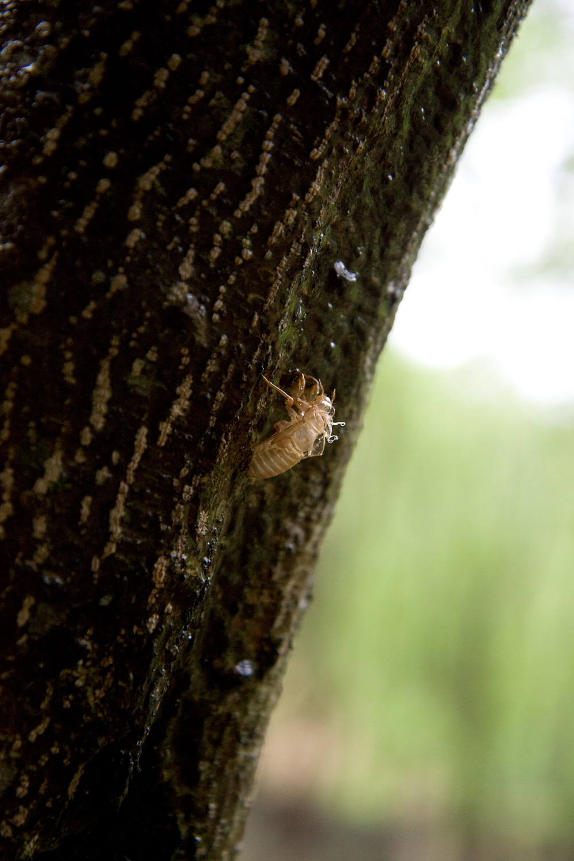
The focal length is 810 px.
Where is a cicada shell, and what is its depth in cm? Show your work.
Position in the image: (296, 430)
Endpoints: (263, 478), (322, 388)
Span in the image = sqrt((322 - 263)^2 + (478 - 388)^2) = 108 px
Actual span: about 2.9 cm
Distance from the camera = focal length * actual span / span in the image = 810 * 2.9 / 108 = 21.8 cm
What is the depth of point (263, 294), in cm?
17.1
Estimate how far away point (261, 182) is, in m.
0.17
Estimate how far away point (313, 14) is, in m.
0.17
